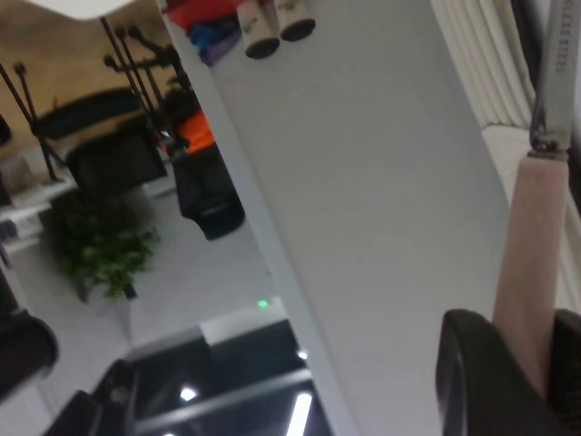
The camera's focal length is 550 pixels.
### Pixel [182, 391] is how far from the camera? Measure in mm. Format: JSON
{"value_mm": 4988}

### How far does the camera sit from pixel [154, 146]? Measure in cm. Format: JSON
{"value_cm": 279.8}

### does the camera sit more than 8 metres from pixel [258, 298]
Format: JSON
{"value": false}

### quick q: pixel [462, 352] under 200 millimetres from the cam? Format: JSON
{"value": true}

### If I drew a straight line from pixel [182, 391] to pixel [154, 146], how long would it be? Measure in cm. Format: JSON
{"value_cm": 290.1}

